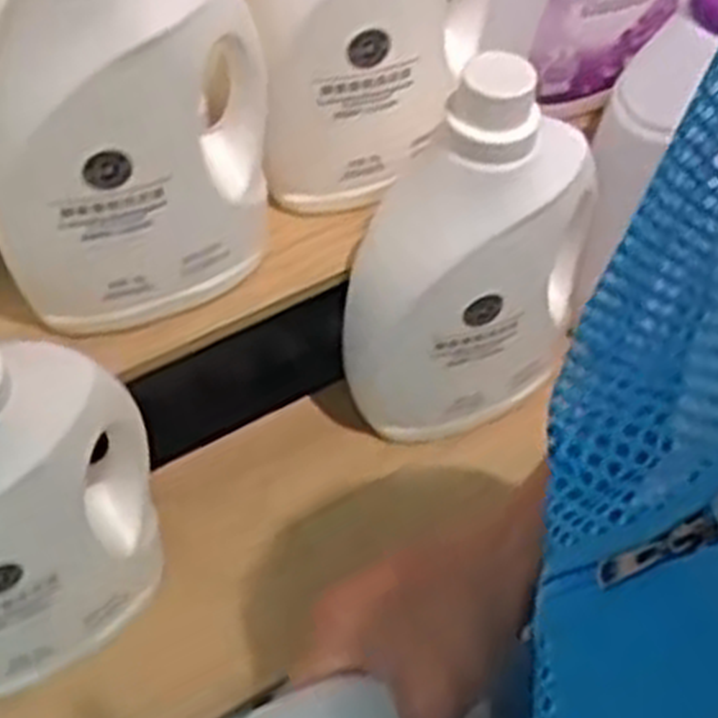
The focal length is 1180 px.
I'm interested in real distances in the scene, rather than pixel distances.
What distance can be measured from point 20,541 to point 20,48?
296mm

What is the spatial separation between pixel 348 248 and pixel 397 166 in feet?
0.24

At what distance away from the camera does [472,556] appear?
0.52 metres

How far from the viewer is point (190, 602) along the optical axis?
2.833 feet

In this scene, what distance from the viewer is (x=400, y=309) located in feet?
2.73

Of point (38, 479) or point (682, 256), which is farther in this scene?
point (38, 479)

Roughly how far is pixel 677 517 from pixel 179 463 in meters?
0.62

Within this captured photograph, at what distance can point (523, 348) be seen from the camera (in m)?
0.91

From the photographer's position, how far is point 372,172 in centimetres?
91.3

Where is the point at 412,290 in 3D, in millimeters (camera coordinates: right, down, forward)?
(37, -47, 823)

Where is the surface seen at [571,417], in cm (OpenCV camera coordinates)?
(7.1, 1.9, 40.2)

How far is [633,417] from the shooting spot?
0.38m

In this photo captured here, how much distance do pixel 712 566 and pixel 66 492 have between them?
437 mm

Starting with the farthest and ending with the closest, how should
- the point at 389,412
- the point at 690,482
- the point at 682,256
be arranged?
the point at 389,412
the point at 682,256
the point at 690,482

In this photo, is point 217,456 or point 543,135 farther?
point 217,456

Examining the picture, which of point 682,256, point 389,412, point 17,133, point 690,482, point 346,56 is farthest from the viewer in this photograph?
point 389,412

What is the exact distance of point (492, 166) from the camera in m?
0.78

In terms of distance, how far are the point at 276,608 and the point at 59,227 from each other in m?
0.32

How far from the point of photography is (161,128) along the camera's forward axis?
0.73 m

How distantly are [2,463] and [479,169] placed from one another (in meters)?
0.36

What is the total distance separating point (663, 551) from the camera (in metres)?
0.35

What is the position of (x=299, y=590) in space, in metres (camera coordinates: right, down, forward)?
(-0.045, 0.173, 0.877)
